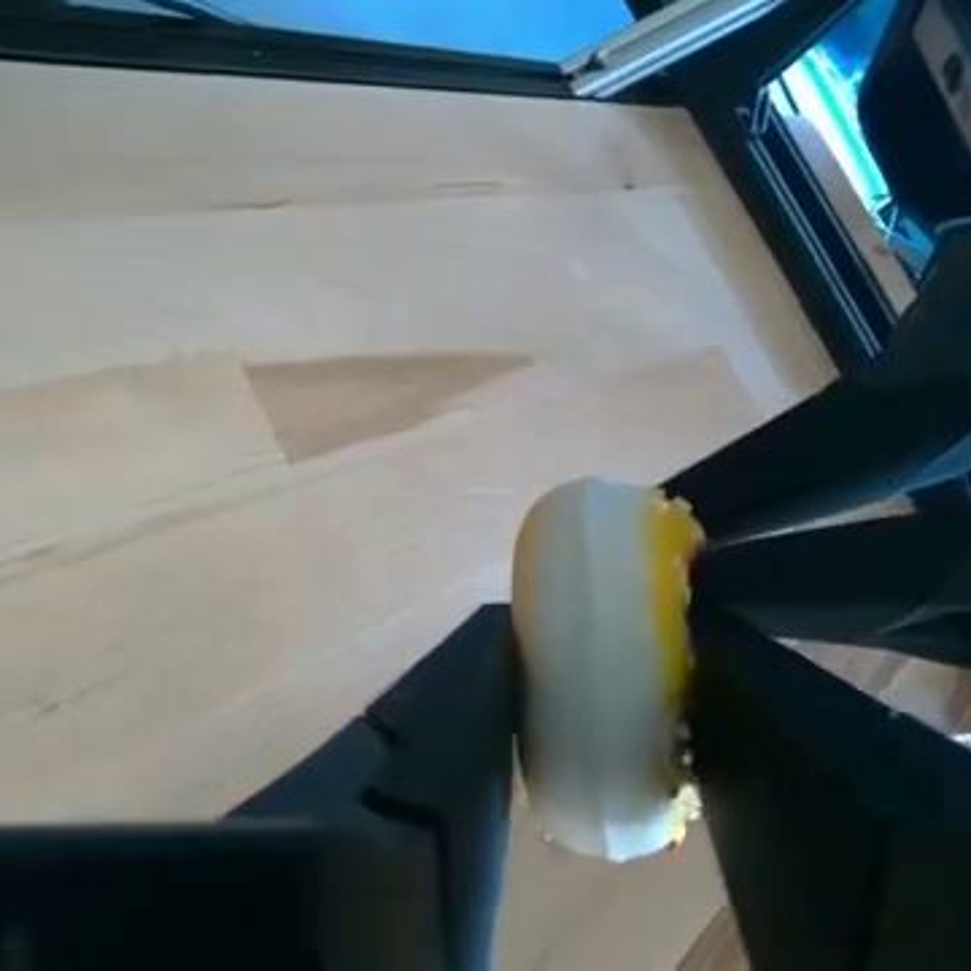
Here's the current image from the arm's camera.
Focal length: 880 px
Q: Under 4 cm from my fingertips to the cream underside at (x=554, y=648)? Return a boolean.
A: True
